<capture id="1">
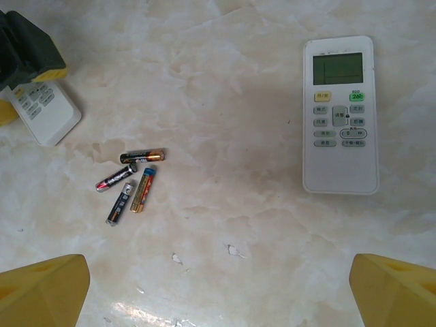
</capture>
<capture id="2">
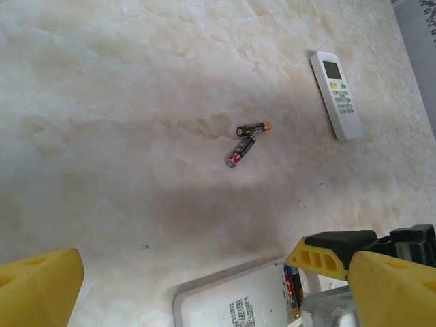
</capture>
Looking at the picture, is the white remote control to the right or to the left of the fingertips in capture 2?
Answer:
Right
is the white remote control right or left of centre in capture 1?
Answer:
Right
